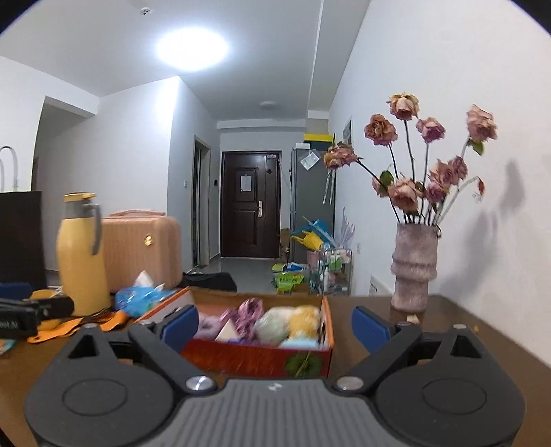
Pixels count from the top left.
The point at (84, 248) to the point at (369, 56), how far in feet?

6.5

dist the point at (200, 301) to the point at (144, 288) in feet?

0.5

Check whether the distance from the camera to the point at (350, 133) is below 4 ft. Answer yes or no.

No

